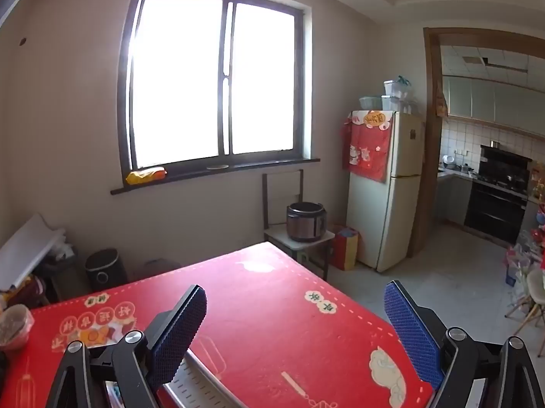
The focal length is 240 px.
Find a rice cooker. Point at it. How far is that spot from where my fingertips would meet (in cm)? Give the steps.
Where the fingertips would meet: at (294, 289), depth ≈ 12.9 cm
Rice cooker: at (306, 217), depth ≈ 152.4 cm
Ahead = object depth − fingertip depth = 152.4 − 12.9 = 139.5 cm
Right of the fingertips ≈ 8.8 cm
Down from the fingertips ≈ -7.9 cm
Straight-line distance = √(ahead² + right² + down²) = √(139.5² + 8.8² + (-7.9)²) = 140.0 cm
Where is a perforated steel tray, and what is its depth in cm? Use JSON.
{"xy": [208, 405], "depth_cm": 33.0}
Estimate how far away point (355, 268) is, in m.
2.078
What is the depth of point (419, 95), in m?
1.674
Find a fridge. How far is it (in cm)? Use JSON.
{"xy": [381, 207], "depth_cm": 181.5}
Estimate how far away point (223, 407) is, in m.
0.330
